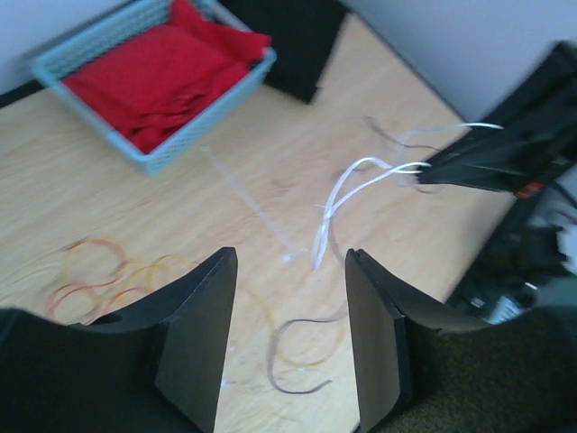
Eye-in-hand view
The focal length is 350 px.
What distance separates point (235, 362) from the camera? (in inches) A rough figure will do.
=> 20 inches
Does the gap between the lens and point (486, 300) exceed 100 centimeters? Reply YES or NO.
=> NO
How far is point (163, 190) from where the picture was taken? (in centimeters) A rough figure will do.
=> 55 centimeters
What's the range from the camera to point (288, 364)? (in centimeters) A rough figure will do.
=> 51 centimeters
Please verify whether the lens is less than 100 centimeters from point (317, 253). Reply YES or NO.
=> YES
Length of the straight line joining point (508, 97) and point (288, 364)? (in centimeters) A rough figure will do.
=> 43 centimeters
